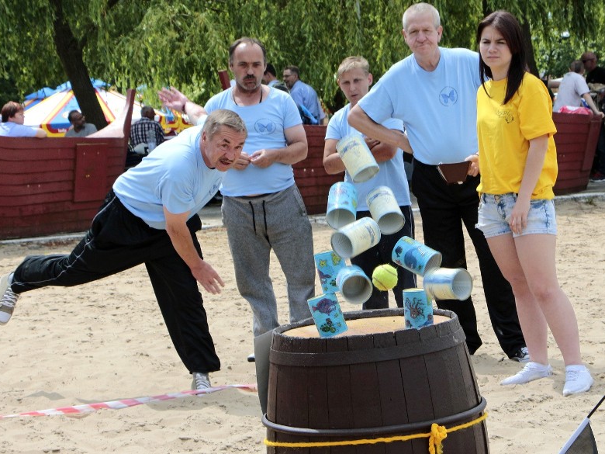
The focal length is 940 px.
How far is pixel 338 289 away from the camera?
325cm

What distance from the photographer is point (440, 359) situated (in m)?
2.93

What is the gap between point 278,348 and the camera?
309cm

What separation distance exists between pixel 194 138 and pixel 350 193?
5.12ft

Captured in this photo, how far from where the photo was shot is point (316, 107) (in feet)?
44.2

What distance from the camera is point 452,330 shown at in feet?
9.90

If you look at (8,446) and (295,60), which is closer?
(8,446)

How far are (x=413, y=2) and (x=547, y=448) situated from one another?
1016 cm

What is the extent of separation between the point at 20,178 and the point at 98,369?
625 centimetres

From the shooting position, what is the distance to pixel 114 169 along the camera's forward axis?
1286 cm

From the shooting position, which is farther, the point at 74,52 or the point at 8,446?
the point at 74,52

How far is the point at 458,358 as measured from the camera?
2.99 meters

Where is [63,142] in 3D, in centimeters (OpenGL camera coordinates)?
(-303, 107, -1201)

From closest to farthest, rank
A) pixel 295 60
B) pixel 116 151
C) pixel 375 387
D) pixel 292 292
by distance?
pixel 375 387, pixel 292 292, pixel 116 151, pixel 295 60

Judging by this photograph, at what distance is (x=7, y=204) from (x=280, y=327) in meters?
9.09

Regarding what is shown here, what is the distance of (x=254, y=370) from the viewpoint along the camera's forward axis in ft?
19.1

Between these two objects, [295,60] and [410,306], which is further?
[295,60]

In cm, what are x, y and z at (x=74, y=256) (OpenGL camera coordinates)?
(-127, -16, -528)

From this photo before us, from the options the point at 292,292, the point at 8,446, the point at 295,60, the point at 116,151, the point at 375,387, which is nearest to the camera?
the point at 375,387

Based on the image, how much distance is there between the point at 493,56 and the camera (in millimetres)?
4428

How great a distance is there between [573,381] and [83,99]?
13.6 metres

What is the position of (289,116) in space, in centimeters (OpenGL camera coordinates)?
(-8, 66, -566)

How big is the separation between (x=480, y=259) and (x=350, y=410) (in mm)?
2524
